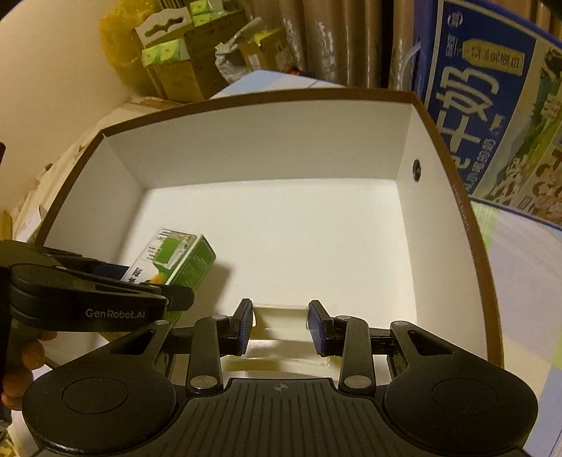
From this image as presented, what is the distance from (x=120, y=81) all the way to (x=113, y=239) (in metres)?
1.494

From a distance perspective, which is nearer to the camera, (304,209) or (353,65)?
(304,209)

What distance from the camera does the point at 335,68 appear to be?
126.4 centimetres

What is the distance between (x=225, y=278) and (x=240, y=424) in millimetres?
204

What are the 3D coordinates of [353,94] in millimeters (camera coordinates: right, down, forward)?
(61, -125, 189)

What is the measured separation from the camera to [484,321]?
0.289 ft

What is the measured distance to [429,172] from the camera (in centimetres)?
16.3

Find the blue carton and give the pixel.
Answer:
[492,105]

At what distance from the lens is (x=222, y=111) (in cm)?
21.6

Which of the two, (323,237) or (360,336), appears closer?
(360,336)

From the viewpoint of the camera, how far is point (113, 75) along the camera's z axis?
3.520 ft

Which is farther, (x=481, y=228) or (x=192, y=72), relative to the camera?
(x=192, y=72)

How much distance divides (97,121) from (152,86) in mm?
441

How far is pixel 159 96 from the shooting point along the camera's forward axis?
3.596 feet

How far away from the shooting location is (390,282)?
218mm

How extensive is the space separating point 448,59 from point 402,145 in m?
0.101

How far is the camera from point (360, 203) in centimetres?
26.3

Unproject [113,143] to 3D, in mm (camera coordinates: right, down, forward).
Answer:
(-198, -118, 250)
